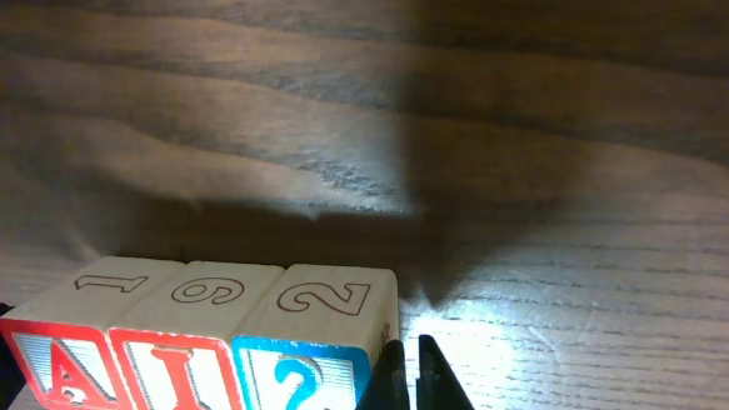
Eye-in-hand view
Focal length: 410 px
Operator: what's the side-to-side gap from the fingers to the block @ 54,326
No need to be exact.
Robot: 3in to the left
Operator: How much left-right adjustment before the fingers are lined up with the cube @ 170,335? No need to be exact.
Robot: 2in to the left
